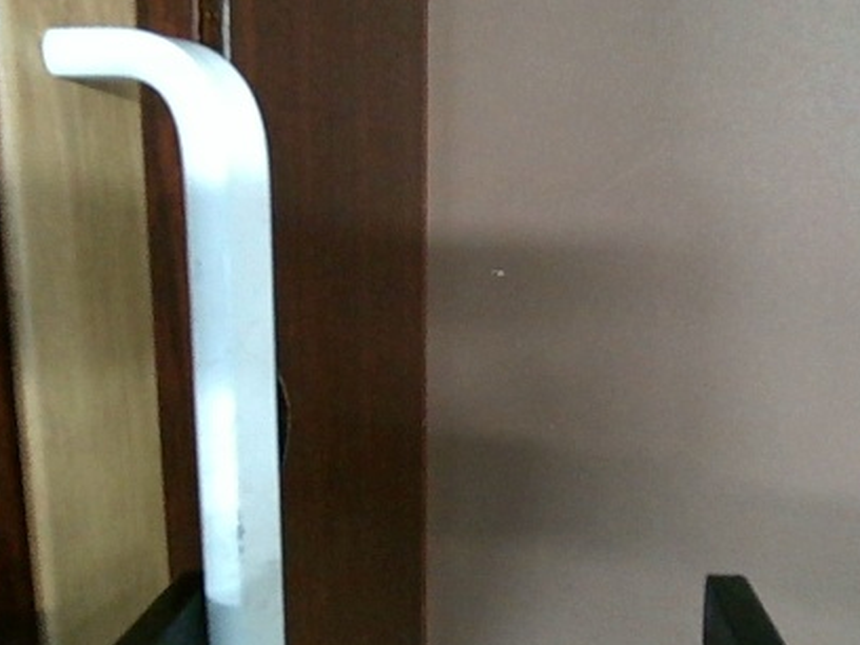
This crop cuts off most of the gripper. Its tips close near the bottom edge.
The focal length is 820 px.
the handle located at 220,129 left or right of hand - left
